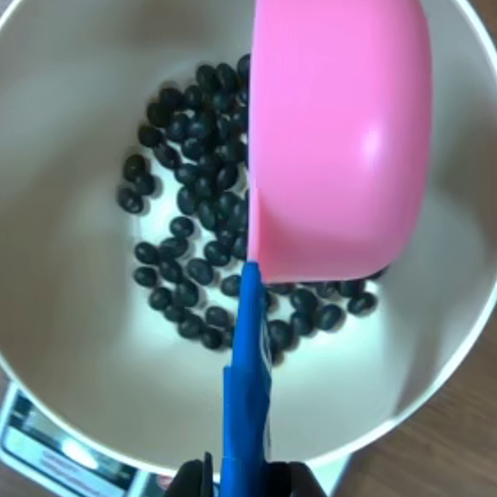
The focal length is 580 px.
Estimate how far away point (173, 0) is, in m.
0.196
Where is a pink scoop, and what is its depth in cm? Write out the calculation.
Location: (339, 110)
Endpoints: (251, 121), (430, 121)
Size in the image = 430 − 251 = 179 px
Actual size ≈ 3.5 cm
Distance from the camera = focal length × actual size ÷ size in the image = 580 × 3.5 ÷ 179 = 11.3 cm
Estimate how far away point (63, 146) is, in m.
0.213
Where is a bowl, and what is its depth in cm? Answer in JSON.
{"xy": [107, 31], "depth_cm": 19.5}
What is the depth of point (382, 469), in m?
0.254
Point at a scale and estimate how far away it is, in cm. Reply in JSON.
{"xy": [107, 487], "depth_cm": 26.1}
